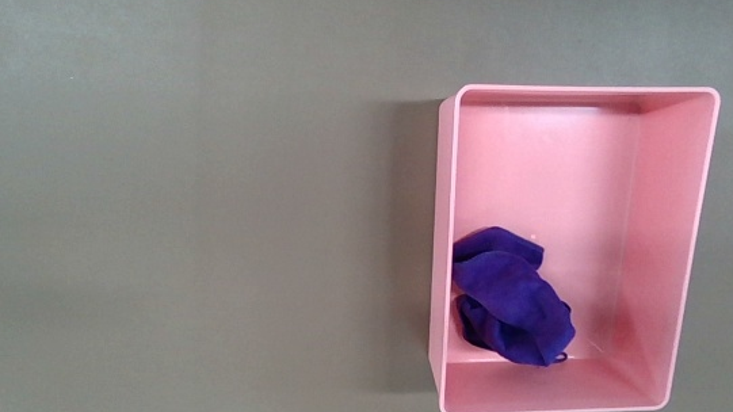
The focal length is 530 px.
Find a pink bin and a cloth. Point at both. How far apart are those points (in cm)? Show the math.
Pink bin: at (671, 243), depth ≈ 52.0 cm
Cloth: at (508, 300), depth ≈ 55.1 cm
Offset across the image ≈ 16.5 cm
Depth offset = 55.1 - 52.0 = 3.1 cm
Total distance = sqrt(offset across the image^2 + depth offset^2) = sqrt(16.5^2 + 3.1^2) = 16.8 cm
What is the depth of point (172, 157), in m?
0.540
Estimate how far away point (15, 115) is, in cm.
52.0
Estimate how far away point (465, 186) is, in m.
0.566
